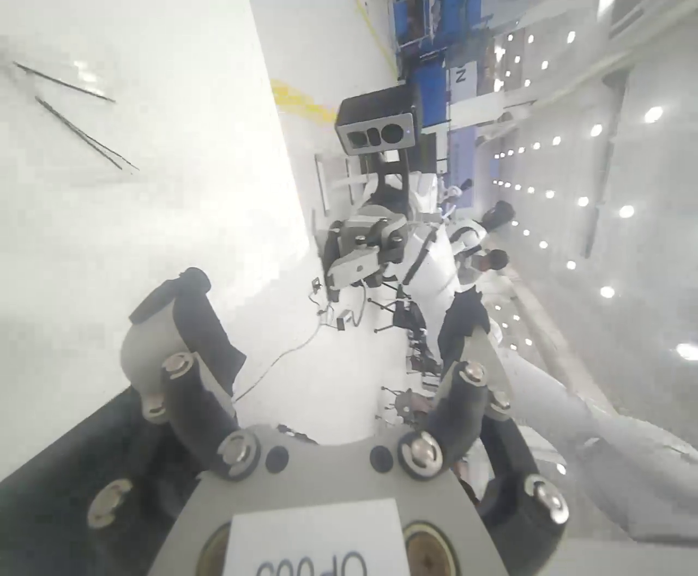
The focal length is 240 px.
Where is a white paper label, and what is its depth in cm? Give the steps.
Location: (317, 538)
Opposite edges: (228, 537), (402, 537)
Apparent size = 402 - 228 = 174 px
Real size ~ 3.3 cm
Depth = focal length * real size / apparent size = 240 * 3.3 / 174 = 4.6 cm
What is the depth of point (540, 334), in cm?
528.1
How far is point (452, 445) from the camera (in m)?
0.063
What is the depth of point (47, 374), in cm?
21.5
